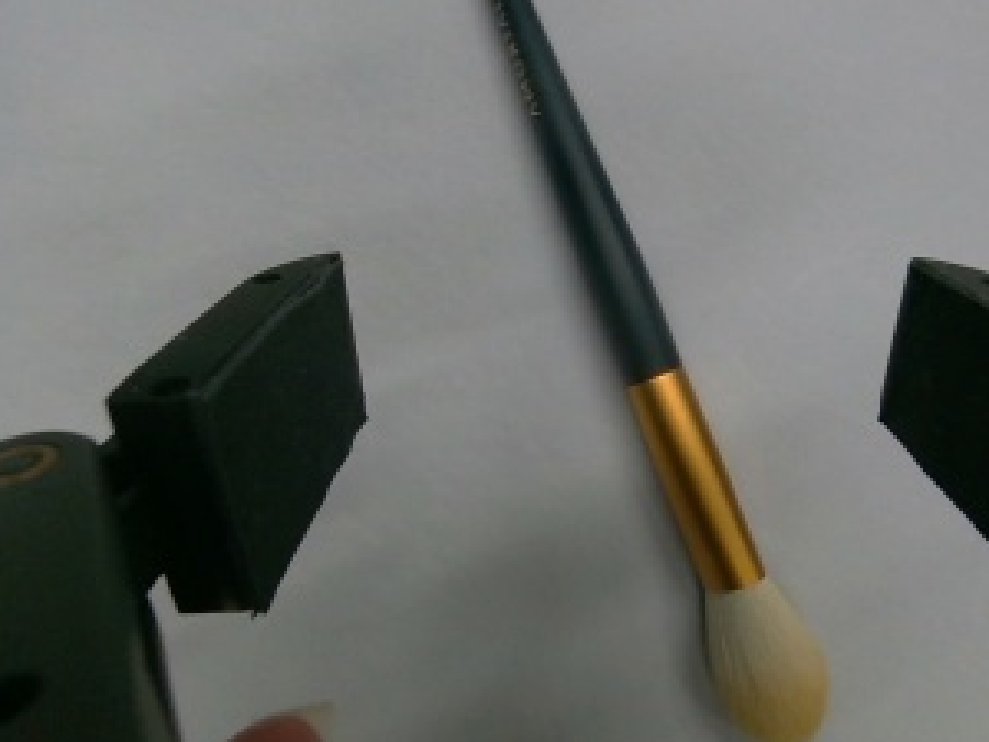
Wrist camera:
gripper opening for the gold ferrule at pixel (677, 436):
1.3 cm.
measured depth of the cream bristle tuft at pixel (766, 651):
14.8 cm.
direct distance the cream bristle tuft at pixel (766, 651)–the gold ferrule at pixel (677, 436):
4.8 cm.
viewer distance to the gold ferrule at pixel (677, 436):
14.6 cm.
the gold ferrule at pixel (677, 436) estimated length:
4.7 cm.
